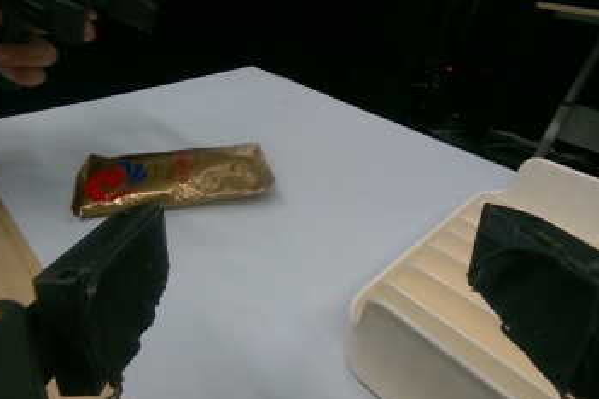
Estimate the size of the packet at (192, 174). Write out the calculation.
Actual size: about 19.2 cm
Edge pixels: (75, 188), (266, 166)
Apparent size = sqrt((266 - 75)^2 + (188 - 166)^2) = 192 px
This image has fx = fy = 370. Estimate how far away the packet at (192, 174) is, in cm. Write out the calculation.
Depth = focal length * actual size / apparent size = 370 * 19.2 / 192 = 37.0 cm
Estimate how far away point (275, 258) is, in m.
0.327
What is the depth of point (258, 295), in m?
0.292
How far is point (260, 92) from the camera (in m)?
0.646
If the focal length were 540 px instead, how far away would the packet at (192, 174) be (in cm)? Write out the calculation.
Depth = focal length * actual size / apparent size = 540 * 19.2 / 192 = 54.0 cm
